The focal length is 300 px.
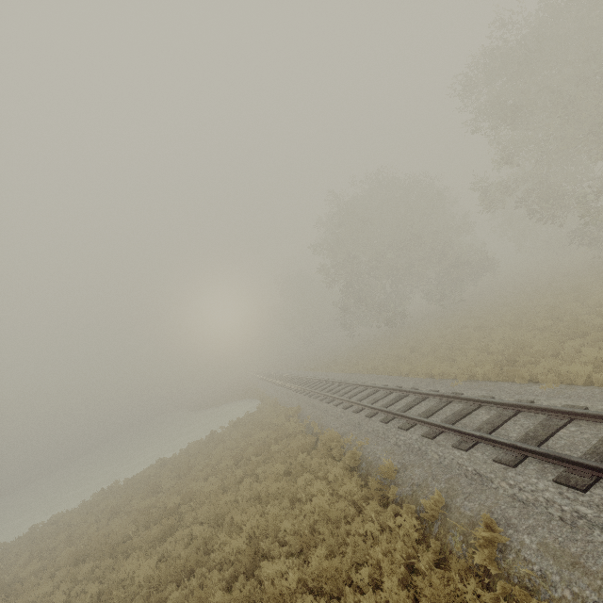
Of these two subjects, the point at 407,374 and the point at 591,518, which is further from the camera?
the point at 407,374

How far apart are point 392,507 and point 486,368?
7.20m

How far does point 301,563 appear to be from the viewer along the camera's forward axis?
6.70 m

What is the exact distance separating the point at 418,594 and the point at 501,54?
78.6 ft

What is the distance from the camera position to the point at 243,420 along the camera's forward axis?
23188mm

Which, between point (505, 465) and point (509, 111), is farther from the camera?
point (509, 111)

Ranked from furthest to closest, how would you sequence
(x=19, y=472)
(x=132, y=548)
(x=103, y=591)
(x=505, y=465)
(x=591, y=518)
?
1. (x=19, y=472)
2. (x=132, y=548)
3. (x=103, y=591)
4. (x=505, y=465)
5. (x=591, y=518)

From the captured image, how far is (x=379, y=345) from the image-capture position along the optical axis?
29359 millimetres

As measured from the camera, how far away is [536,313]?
18.2m

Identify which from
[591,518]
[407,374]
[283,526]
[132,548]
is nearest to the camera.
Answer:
[591,518]

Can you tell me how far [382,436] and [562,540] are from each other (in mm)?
5850

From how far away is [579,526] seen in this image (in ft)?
14.6

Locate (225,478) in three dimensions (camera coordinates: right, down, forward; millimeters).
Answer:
(-3416, 7956, 13578)

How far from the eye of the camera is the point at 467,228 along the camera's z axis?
3441cm

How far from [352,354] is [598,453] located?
25640 mm

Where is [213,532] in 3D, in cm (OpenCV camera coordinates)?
(-271, 712, 928)

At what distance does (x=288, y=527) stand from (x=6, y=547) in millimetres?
20902

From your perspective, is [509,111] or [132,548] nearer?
[132,548]

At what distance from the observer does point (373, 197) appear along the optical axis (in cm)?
3262

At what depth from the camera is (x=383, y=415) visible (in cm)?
1138

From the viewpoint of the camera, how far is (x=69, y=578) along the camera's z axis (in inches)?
393
